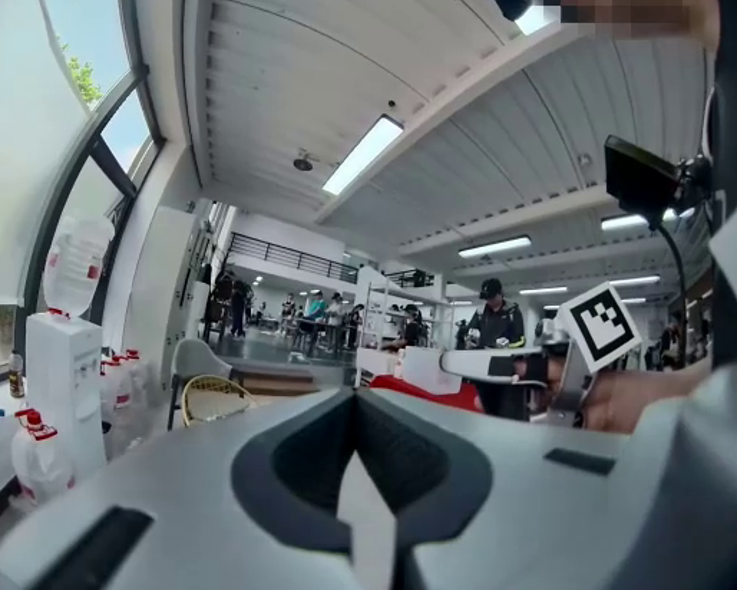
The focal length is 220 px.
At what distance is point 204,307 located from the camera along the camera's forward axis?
2557 millimetres

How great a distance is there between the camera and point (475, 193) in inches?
94.16

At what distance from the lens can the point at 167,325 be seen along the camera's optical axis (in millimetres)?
1485

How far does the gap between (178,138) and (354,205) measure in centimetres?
241.1

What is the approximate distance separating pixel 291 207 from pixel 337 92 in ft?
6.951

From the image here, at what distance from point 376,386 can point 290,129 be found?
2.445 meters

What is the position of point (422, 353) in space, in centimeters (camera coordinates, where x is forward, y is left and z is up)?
(131.0, -33.4, -36.6)

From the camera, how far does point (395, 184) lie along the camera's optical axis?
248.8 cm

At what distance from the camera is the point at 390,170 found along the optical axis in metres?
2.245

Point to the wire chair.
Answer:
(212, 399)

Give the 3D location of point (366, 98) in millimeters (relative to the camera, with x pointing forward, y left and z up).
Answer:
(1370, 0, 1584)

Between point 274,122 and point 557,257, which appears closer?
point 274,122

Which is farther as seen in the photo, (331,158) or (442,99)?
(331,158)

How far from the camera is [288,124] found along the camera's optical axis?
166.5 centimetres

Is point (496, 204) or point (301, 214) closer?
point (496, 204)

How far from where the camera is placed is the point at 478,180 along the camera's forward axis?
2145 millimetres

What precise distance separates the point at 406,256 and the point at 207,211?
4003mm

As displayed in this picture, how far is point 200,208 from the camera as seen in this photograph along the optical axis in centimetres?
272.7
